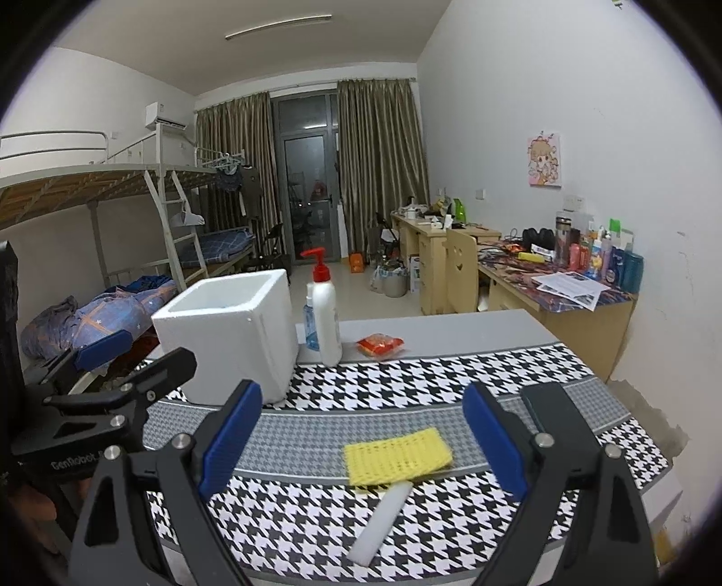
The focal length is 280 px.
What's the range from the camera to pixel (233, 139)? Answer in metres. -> 3.09
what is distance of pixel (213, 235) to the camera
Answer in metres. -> 3.28
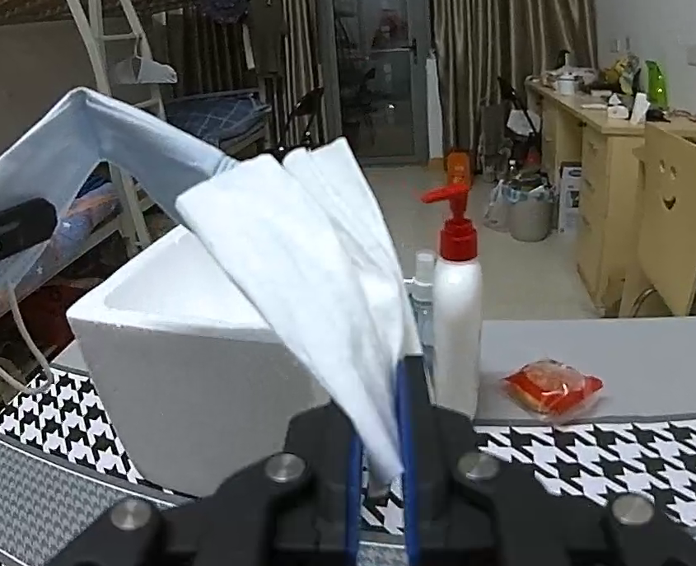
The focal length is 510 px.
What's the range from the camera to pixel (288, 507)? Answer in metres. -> 0.08
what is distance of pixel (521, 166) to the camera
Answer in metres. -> 2.76
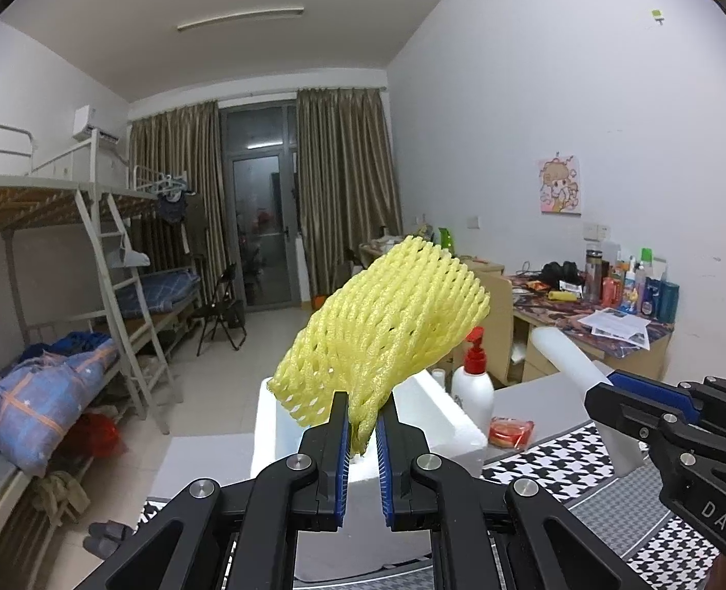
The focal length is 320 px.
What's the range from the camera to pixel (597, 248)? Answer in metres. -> 1.11
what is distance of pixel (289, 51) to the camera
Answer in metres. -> 2.67
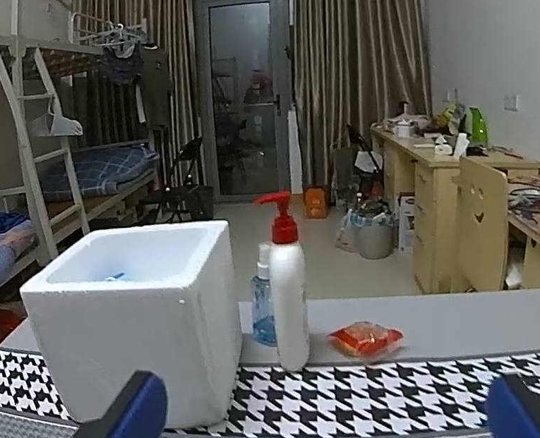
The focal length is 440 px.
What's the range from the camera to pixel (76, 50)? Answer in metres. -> 2.36
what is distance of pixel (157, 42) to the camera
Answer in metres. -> 3.62
